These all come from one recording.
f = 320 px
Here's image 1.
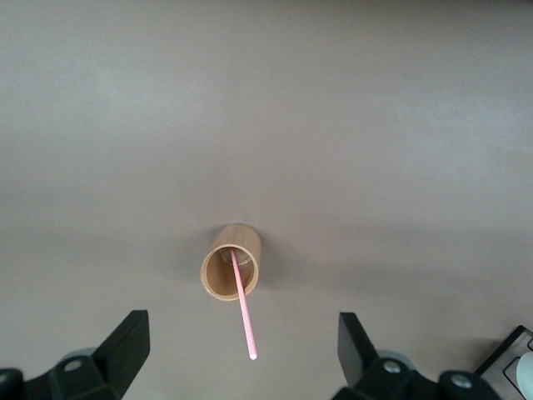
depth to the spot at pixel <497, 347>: 0.590 m.
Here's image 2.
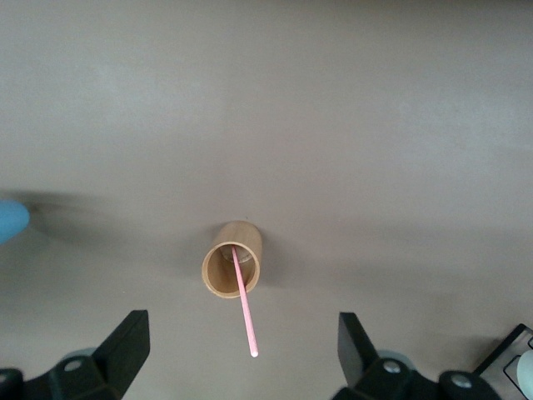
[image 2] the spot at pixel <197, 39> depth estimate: 0.498 m.
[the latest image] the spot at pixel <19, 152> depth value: 0.533 m.
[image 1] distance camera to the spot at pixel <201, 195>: 0.544 m.
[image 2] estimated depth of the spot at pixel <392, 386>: 0.095 m.
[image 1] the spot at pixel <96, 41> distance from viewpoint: 0.502 m.
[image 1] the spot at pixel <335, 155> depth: 0.530 m.
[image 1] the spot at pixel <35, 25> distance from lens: 0.499 m.
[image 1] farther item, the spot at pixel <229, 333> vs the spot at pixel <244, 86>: The spot at pixel <229, 333>.
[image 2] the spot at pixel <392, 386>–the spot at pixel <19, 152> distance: 0.645 m.
